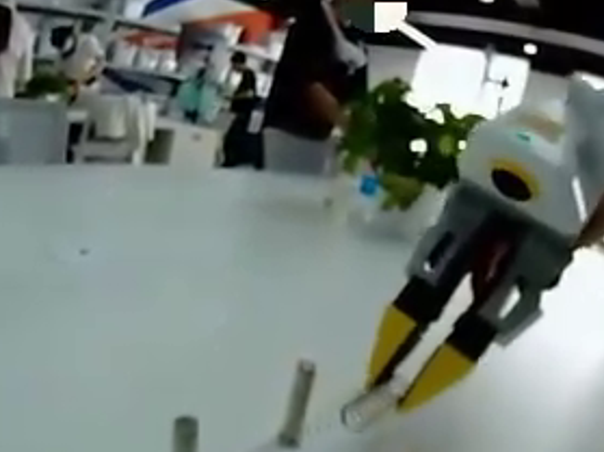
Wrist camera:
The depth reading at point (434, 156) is 0.878 m.
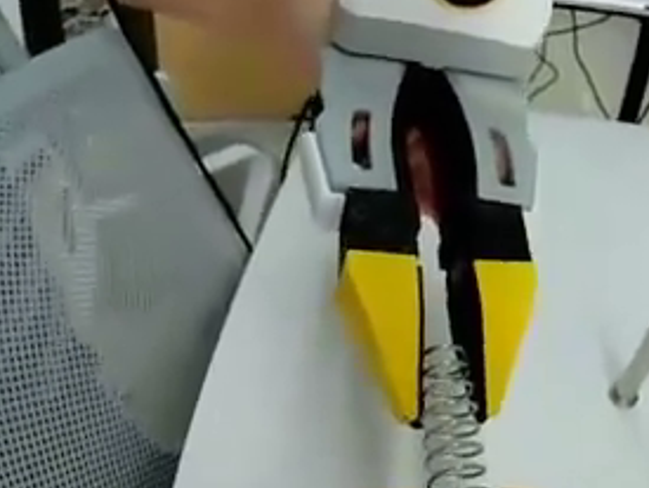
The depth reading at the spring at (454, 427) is 0.124 m.
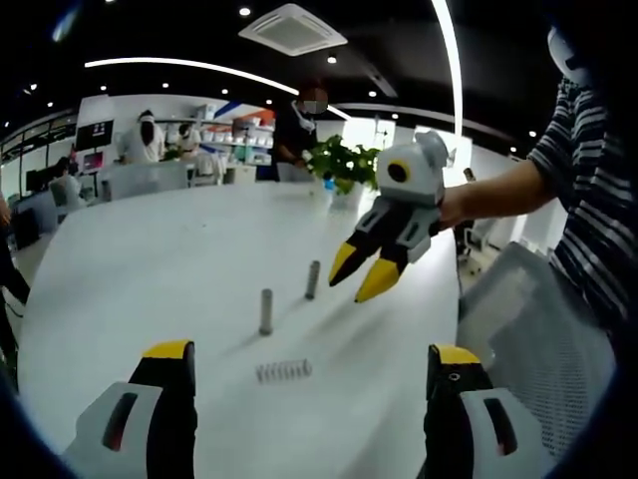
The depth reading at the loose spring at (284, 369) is 0.184 m.
